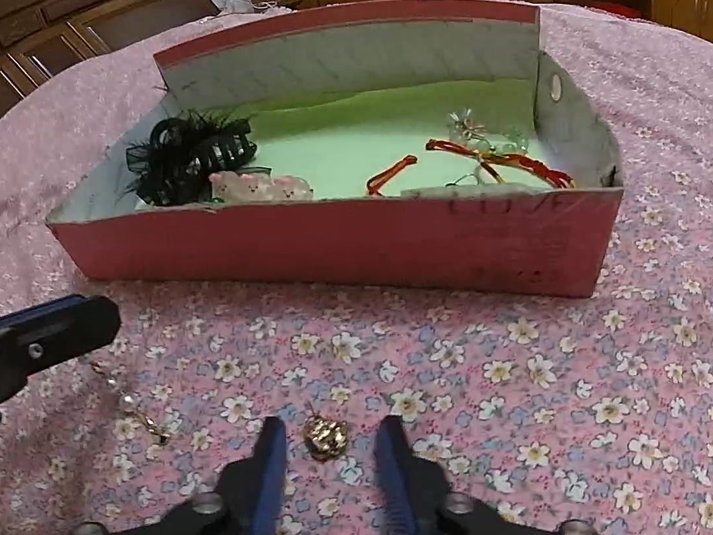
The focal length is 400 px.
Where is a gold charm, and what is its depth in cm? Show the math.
Location: (326, 438)
Endpoints: (316, 460), (330, 420)
Span in pixels = √((330 − 316)² + (460 − 420)²) = 42 px
True span ≈ 1.3 cm
Depth = focal length × true span / span in pixels = 400 × 1.3 / 42 = 12.4 cm
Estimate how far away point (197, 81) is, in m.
0.25
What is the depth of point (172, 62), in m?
0.24
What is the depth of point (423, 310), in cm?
14.5
